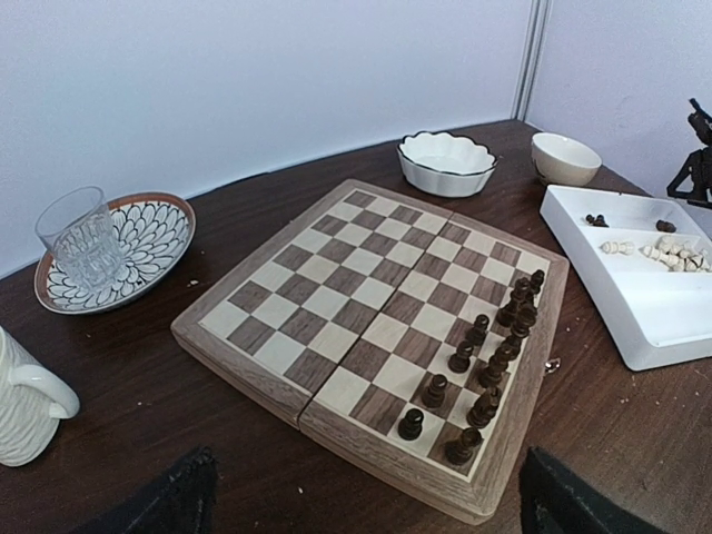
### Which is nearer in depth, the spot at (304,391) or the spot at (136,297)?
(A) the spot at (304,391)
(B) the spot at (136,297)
(A)

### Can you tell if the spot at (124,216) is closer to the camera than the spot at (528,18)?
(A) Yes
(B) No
(A)

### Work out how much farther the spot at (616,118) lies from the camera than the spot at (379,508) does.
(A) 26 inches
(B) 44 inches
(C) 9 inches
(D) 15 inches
(D)

